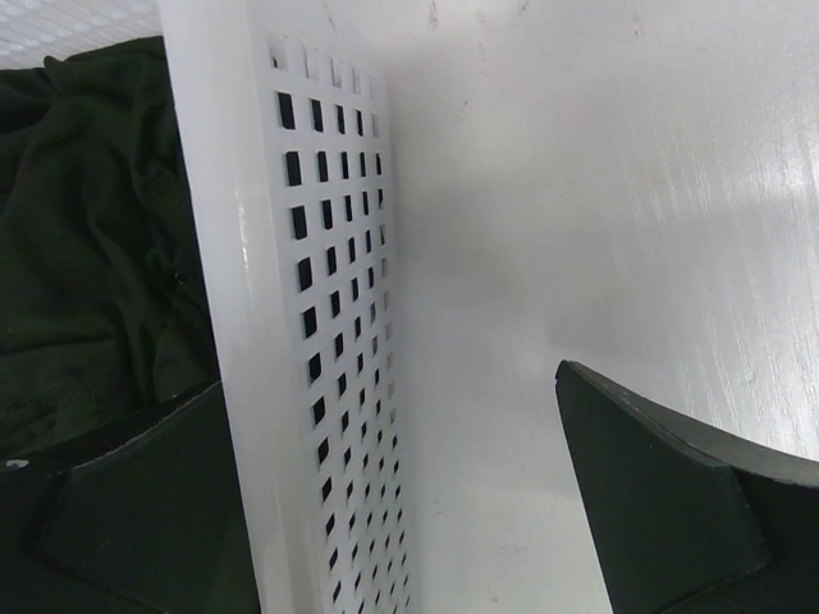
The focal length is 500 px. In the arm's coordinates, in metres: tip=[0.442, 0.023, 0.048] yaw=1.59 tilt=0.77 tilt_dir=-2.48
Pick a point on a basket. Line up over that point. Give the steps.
Basket: at (320, 320)
Where the gripper would land: (406, 372)
Offset right in the image ≈ 0.002 m
Offset up in the image ≈ 0.027 m
Image right, in the arm's axes = (cos(yaw), sin(yaw)) = (cos(1.59), sin(1.59)) = (-0.019, 1.000)
Image up, in the arm's axes = (-sin(yaw), cos(yaw)) = (-1.000, -0.019)
Move = offset right × image right + offset up × image up = 0.002 × (-0.019, 1.000) + 0.027 × (-1.000, -0.019) = (-0.027, 0.001) m
Target = tip + move = (0.442, 0.023) + (-0.027, 0.001) = (0.415, 0.024) m
Length of the move = √((-0.027)² + 0.001²) = 0.027 m
Lined up to begin with (within 0.02 m)? 0.027 ≥ 0.02, so no
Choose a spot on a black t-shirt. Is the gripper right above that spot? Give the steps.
Black t-shirt: at (88, 256)
Where the gripper would land: (406, 372)
Offset right in the image ≈ -0.117 m
Offset up in the image ≈ 0.028 m
Image right, in the arm's axes = (cos(yaw), sin(yaw)) = (cos(1.59), sin(1.59)) = (-0.019, 1.000)
Image up, in the arm's axes = (-sin(yaw), cos(yaw)) = (-1.000, -0.019)
Move = offset right × image right + offset up × image up = -0.117 × (-0.019, 1.000) + 0.028 × (-1.000, -0.019) = (-0.026, -0.118) m
Target = tip + move = (0.442, 0.023) + (-0.026, -0.118) = (0.416, -0.095) m
Length of the move = √((-0.026)² + (-0.118)²) = 0.121 m
Lined up (within 0.02 m)? 0.121 ≥ 0.02, so no
